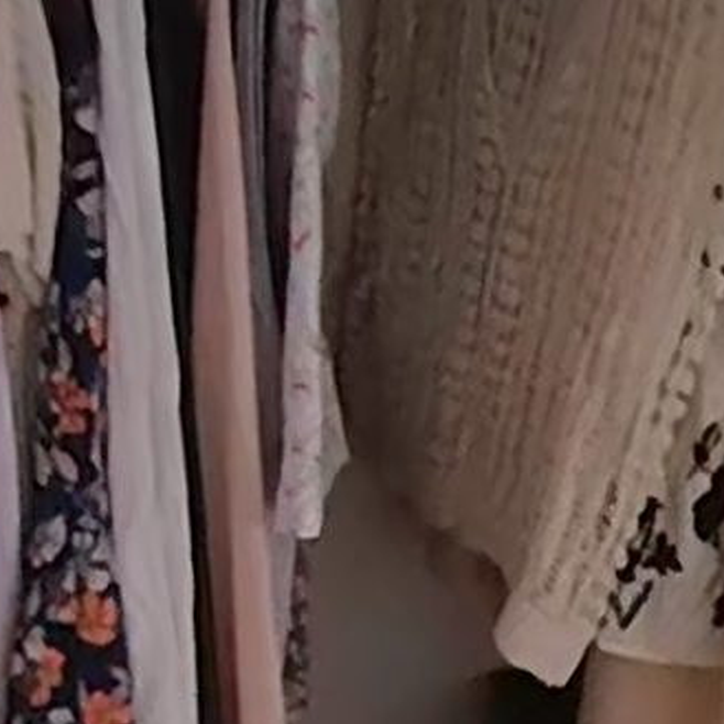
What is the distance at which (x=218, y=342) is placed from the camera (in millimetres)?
752

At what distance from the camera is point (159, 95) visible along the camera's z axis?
2.305ft

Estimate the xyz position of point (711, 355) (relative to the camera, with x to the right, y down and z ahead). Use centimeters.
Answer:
(20.6, -0.4, 85.1)

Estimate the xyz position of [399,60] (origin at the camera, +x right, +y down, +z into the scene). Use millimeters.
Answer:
(31, -250, 1171)

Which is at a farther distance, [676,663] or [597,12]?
[676,663]

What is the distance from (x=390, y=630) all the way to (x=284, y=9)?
73.1cm

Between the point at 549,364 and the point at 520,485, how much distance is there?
0.308ft

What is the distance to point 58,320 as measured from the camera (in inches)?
28.62

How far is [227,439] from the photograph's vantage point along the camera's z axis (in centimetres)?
76.5

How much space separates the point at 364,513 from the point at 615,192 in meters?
0.482

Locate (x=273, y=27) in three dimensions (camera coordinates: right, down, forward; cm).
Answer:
(-4.6, -17.4, 73.0)

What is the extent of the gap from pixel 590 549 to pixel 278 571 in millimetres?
211

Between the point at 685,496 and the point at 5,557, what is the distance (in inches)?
16.51

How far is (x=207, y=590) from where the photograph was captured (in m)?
0.772

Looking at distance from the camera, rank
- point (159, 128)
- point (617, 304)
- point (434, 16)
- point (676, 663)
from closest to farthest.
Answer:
1. point (159, 128)
2. point (617, 304)
3. point (676, 663)
4. point (434, 16)

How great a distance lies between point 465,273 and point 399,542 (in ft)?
0.911

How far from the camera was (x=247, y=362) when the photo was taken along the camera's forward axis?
76.2 centimetres

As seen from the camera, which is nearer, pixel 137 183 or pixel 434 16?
pixel 137 183

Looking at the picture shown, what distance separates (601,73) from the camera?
0.884 metres

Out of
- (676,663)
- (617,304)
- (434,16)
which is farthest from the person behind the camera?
(434,16)

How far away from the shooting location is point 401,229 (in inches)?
45.86

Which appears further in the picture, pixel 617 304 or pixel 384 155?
pixel 384 155

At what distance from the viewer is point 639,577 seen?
93.7 centimetres
